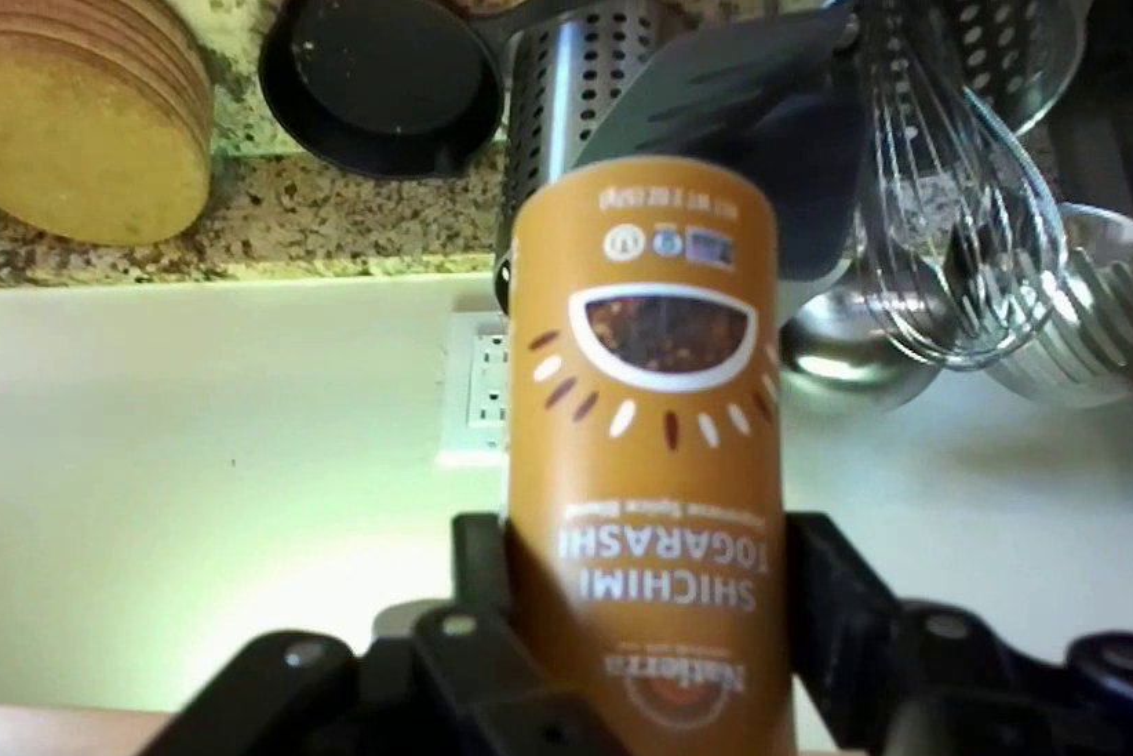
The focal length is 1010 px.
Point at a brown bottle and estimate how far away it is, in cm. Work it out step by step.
Pixel: (655, 367)
Edges: (508, 482), (778, 471)
Span in pixels = √((778 − 508)² + (482 − 471)²) = 270 px
Real span ≈ 4.2 cm
Distance = focal length × real span / span in pixels = 1010 × 4.2 / 270 = 15.7 cm
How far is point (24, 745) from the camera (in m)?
0.271
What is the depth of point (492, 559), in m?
0.146
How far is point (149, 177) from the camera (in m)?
0.671
